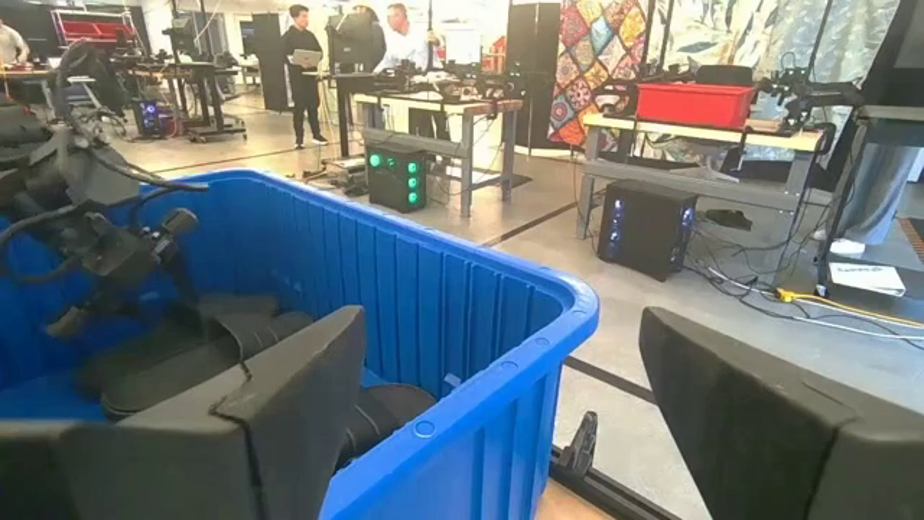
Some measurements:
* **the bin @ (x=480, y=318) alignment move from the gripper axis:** 0.006 metres right and 0.132 metres down.
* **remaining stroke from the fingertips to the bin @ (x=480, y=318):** 0.259 metres.
